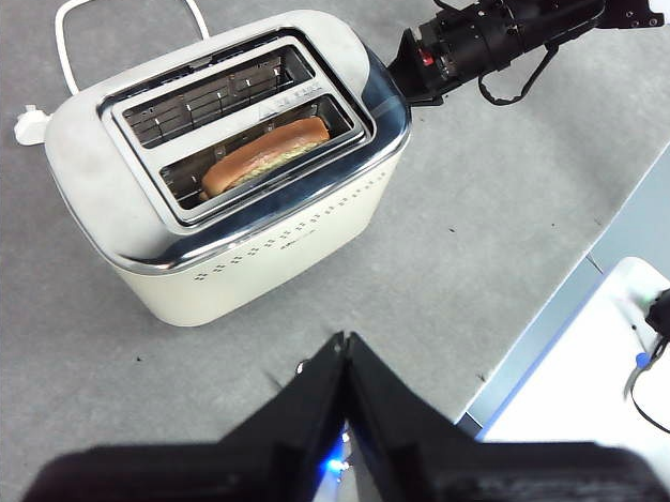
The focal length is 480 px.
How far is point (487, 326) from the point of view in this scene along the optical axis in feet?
1.686

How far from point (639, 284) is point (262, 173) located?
46.9 centimetres

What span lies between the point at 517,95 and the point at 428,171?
180 mm

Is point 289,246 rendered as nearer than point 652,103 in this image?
Yes

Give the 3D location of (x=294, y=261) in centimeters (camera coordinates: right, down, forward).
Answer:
(-3.7, 1.0, 44.5)

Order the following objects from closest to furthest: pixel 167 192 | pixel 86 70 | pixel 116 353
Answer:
pixel 167 192 → pixel 116 353 → pixel 86 70

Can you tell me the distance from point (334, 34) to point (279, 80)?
0.196 ft

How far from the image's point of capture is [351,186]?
0.364m

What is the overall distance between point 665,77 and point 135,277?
755mm

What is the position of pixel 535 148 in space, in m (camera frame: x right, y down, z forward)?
(0.253, -0.130, 0.610)

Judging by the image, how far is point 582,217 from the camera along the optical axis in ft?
1.908

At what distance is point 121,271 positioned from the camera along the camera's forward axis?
316 millimetres

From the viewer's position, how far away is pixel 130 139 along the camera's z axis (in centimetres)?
33.2

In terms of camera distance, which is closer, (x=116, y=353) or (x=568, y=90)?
(x=116, y=353)

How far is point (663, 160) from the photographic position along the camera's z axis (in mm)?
632

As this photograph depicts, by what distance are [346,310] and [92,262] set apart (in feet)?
0.829

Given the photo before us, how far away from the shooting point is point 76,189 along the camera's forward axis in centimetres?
31.4

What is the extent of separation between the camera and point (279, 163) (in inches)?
13.22

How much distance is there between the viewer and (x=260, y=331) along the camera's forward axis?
478 millimetres

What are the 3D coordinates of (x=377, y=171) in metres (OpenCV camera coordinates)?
(0.033, -0.061, 0.375)

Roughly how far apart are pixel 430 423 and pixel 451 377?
0.428 metres

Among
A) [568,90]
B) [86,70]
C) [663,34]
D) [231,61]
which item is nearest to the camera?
[231,61]

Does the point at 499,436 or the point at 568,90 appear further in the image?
the point at 568,90
